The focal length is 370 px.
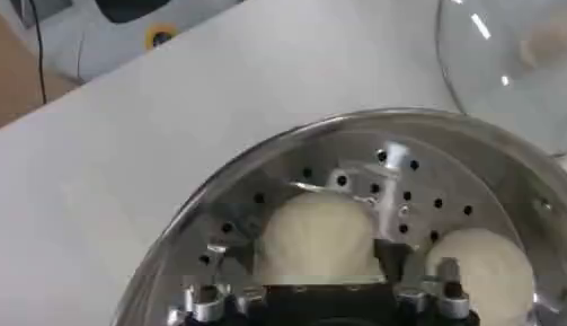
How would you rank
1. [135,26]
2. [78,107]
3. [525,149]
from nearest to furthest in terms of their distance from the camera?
1. [525,149]
2. [78,107]
3. [135,26]

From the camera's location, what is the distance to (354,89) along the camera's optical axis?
404 mm

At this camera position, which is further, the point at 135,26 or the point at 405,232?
the point at 135,26

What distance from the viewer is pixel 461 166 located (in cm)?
25.1

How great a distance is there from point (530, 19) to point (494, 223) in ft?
1.015

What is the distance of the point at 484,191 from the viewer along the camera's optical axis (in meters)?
0.255

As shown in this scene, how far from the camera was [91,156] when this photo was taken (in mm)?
369

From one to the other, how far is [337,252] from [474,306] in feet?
0.309

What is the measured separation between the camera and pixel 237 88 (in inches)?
15.30

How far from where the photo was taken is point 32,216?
361 mm

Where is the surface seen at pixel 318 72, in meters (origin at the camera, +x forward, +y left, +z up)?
(0.399, -0.038, 0.098)

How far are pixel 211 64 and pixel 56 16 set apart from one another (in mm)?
664

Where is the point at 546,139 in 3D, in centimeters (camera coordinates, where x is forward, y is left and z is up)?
(42.6, -31.8, 2.9)

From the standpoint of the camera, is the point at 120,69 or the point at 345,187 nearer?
the point at 345,187

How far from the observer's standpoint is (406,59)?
1.350ft

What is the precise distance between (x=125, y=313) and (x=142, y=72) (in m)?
0.274

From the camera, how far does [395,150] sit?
0.822 ft

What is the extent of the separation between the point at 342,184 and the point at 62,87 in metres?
0.962

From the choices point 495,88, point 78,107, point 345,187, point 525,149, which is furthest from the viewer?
point 495,88

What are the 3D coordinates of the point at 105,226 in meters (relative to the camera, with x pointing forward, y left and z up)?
(0.370, 0.176, -0.062)

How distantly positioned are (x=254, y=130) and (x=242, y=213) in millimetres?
167

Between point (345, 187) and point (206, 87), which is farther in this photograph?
point (206, 87)

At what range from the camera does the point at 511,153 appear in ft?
0.632
